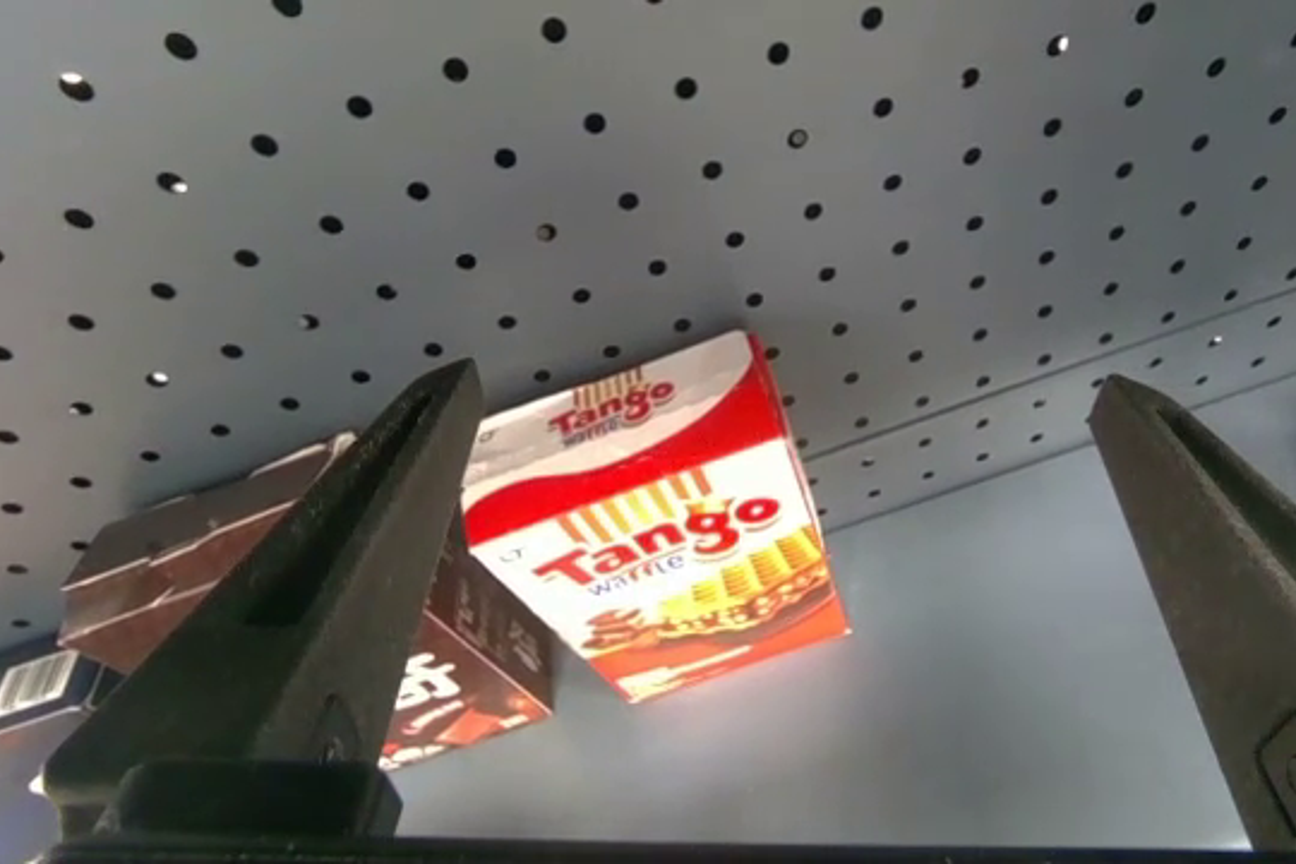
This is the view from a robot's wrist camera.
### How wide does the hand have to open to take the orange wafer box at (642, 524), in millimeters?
About 99 mm, judging by the image.

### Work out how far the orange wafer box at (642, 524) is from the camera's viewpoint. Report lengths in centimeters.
24.0 cm from the camera.

